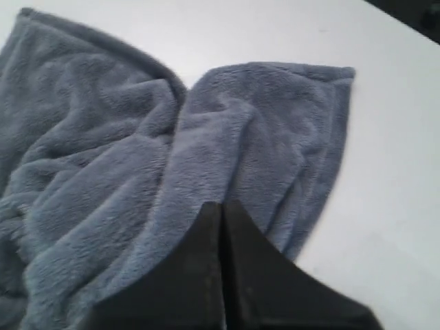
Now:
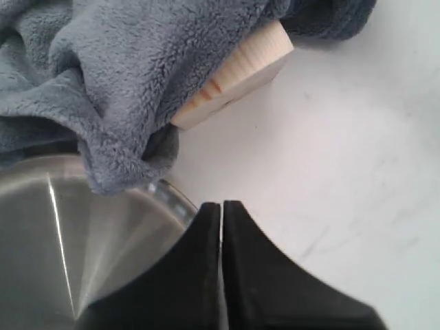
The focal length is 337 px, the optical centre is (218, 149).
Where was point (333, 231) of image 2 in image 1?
out of view
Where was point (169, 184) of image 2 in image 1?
out of view
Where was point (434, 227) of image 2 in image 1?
out of view
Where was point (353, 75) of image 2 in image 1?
hidden
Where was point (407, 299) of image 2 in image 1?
out of view
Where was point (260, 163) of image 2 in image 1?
out of view
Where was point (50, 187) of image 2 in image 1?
out of view
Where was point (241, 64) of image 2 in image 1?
hidden
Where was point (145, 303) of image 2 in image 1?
on the gripper
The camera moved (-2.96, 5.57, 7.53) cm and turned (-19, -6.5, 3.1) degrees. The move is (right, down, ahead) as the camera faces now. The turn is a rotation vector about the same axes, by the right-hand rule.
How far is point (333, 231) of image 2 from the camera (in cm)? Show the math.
In image 1: out of view, so can't triangulate
Depth ≈ 25.8 cm
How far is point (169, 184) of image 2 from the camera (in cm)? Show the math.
In image 1: out of view, so can't triangulate
Depth ≈ 25.6 cm
